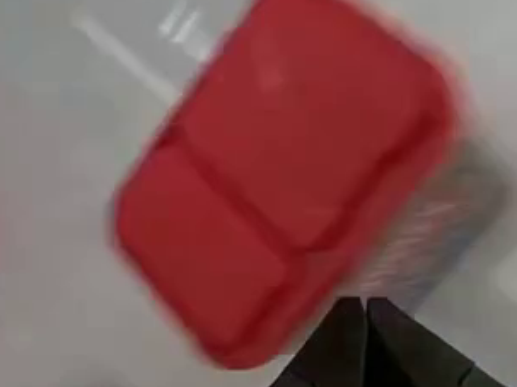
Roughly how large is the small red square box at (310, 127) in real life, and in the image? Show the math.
True size ≈ 5.9 cm
Opposite edges: (172, 308), (387, 29)
Size in pixels = √((387 − 172)² + (308 − 29)²) = 352 px
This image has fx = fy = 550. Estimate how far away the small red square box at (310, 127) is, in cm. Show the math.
Distance = focal length × true size / size in pixels = 550 × 5.9 / 352 = 9.2 cm
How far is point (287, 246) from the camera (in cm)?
8.8
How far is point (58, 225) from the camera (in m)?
0.23
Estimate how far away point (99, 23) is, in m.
0.23
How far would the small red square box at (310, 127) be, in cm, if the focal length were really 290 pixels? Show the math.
Distance = focal length × true size / size in pixels = 290 × 5.9 / 352 = 4.9 cm
